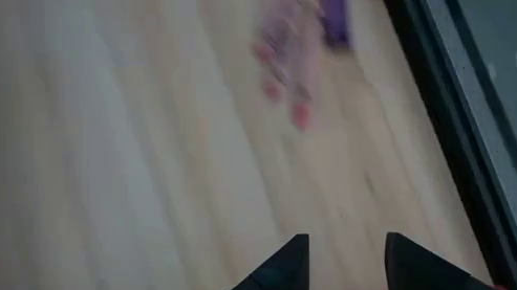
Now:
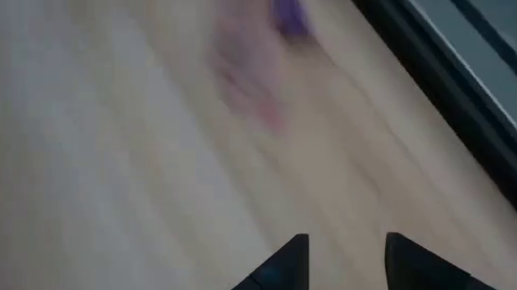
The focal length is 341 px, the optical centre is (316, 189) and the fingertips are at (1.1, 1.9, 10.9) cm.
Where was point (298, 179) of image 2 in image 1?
[313, 178]
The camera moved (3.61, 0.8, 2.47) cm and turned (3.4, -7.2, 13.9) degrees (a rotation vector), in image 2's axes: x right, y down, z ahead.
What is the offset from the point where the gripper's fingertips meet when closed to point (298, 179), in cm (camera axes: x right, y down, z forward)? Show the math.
In image 1: (313, 178)
Lens distortion: small
With the camera's turn undone = (313, 178) rotated by (-3.4, 7.2, -13.9) degrees = (355, 194)
Shift in x = 355 - 298 = 57 px
Pixels from centre = 355 - 316 = 39 px
Depth = (focal length · move right - pixels from centre · move ahead) / shift = (341 · 3.61 - 39 · 2.47) / 57 = (1231.01 - 96.33) / 57 = 1134.68 / 57 = 19.9 cm
Right of the camera = (x - centre x) · depth / focal length = (298 - 316) · 19.9 / 341 = -1.1 cm
Down from the camera = (y - centre y) · depth / focal length = (179 - 189) · 19.9 / 341 = -0.6 cm
From the fingertips = (right, down, depth) - fingertips = (-1.1, -0.6, 19.9) - (1.1, 1.9, 10.9) = (-2.2, -2.5, 9.0) cm
Would the fingertips close on that exact spot? no
